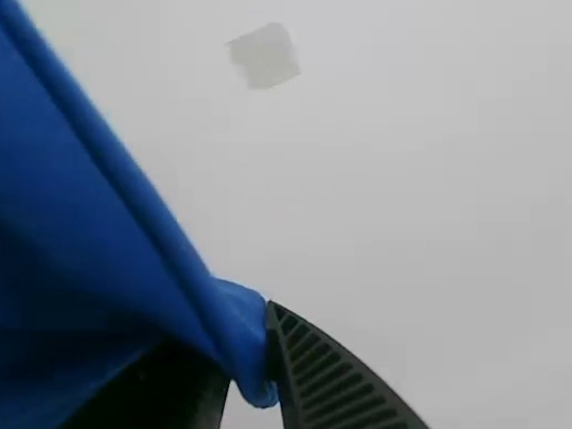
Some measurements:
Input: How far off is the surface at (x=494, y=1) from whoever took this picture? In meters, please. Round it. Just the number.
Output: 0.54
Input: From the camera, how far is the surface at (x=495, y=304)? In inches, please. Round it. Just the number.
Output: 23
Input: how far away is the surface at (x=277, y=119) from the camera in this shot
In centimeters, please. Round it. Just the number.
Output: 55
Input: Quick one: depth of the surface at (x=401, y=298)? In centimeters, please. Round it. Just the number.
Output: 58
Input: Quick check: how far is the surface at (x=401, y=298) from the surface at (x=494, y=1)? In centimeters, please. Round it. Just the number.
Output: 34
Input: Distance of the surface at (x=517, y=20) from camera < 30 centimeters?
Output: No
